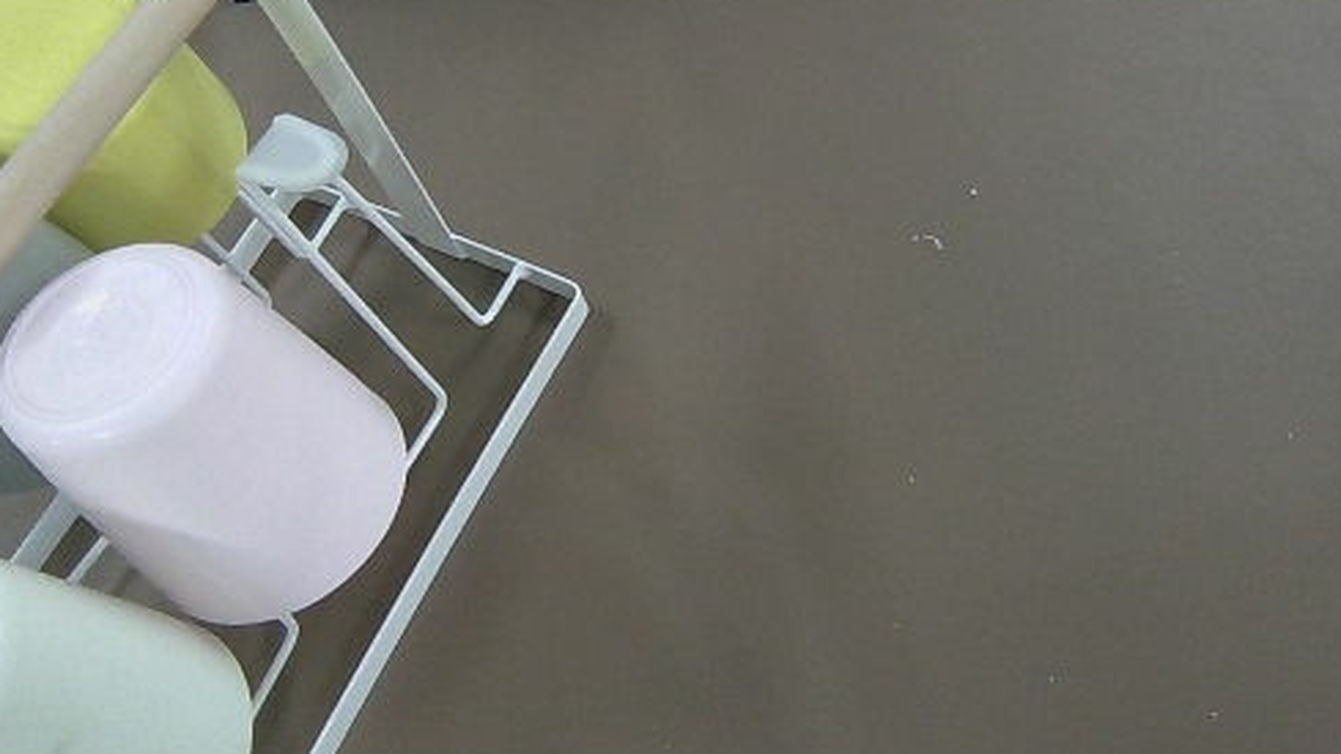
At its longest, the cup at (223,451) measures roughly 100 millimeters.
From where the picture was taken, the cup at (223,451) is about 290 millimeters away.
